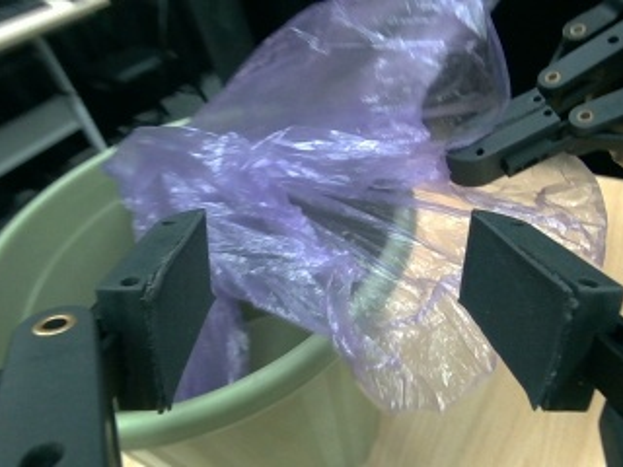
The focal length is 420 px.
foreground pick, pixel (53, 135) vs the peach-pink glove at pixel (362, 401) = not visible
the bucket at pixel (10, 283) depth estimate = 21 centimetres
